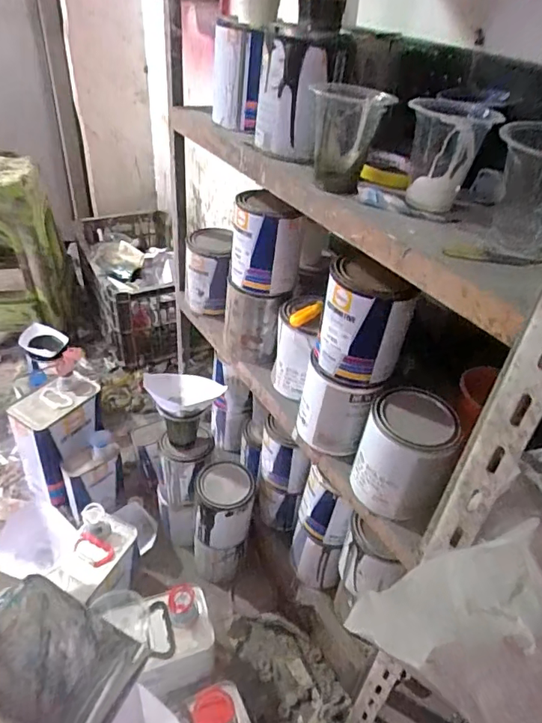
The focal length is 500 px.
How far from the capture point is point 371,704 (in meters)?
0.697

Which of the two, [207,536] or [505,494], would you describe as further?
[207,536]

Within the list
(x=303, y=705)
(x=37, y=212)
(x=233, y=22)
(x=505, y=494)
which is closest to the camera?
(x=505, y=494)

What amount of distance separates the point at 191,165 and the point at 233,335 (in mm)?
1006

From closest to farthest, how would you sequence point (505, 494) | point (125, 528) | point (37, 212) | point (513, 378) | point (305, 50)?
point (513, 378) < point (505, 494) < point (305, 50) < point (125, 528) < point (37, 212)

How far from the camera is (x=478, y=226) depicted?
526 mm

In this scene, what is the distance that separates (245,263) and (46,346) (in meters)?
0.869

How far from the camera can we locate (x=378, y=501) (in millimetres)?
631

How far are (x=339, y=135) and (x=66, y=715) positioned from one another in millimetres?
597

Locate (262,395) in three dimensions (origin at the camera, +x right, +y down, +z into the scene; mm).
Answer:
(-14, 57, 840)

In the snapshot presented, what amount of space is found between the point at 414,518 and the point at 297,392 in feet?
0.850

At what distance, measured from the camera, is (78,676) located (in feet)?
1.163

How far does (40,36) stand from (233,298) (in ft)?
4.663

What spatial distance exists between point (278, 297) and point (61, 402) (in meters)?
0.572

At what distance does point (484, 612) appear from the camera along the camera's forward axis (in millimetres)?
351

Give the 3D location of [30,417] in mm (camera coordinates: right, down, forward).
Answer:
(-501, 116, 1047)

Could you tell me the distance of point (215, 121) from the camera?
30.68 inches

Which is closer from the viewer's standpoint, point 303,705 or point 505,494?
point 505,494

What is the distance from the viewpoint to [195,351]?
1.654m

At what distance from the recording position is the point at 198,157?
1598mm

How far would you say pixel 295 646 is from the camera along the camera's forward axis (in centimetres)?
96.1

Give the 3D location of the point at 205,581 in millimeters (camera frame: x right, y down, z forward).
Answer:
(-135, 452, 1037)

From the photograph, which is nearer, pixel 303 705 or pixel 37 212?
pixel 303 705
